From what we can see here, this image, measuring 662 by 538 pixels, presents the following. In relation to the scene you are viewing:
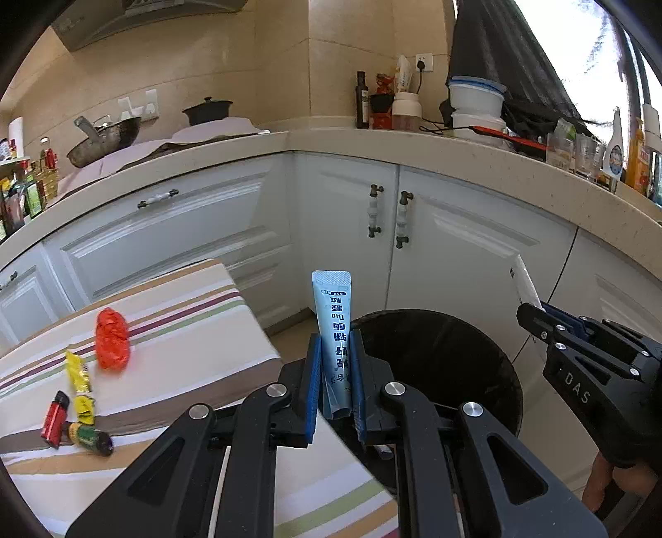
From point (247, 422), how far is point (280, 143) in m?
0.741

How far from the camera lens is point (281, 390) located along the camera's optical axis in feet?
0.258

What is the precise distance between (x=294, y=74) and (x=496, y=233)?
866mm

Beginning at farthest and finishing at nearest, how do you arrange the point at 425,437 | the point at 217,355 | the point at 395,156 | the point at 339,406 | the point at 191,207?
the point at 191,207, the point at 395,156, the point at 217,355, the point at 339,406, the point at 425,437

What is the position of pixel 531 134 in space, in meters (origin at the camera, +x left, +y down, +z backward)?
(-0.617, -0.452, -0.519)

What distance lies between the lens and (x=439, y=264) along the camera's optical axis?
0.458m

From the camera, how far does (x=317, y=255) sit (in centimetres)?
81.7

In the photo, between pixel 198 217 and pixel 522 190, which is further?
pixel 198 217

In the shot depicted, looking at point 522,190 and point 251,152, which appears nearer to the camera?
point 522,190

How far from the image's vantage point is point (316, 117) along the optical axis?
74.5cm

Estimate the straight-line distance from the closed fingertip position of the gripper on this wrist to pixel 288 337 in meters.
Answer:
0.929

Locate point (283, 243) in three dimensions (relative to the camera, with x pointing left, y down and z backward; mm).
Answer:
(175, -117, -842)

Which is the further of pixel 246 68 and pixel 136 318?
pixel 246 68

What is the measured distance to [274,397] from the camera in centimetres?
7.5

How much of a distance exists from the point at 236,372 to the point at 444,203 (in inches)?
15.84

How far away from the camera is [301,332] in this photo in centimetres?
103.5

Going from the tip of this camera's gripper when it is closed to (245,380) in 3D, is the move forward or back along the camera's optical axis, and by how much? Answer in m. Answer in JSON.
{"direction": "forward", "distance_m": 0.069}

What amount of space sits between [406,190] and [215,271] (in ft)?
1.210

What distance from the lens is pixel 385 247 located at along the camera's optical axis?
55.8 cm

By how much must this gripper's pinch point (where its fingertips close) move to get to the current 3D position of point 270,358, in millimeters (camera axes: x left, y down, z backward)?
(60, 39, -91)

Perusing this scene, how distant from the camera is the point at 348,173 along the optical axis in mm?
559

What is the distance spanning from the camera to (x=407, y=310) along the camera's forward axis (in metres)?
0.369

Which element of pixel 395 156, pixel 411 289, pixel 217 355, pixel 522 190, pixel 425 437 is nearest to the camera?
pixel 425 437

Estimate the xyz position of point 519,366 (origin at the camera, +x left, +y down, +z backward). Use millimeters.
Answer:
(-347, 166, -365)

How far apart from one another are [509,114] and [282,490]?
98.6 centimetres

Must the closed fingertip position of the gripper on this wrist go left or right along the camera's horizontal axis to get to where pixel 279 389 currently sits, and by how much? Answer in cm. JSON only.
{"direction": "left", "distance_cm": 1.9}

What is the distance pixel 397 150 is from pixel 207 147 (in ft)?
1.532
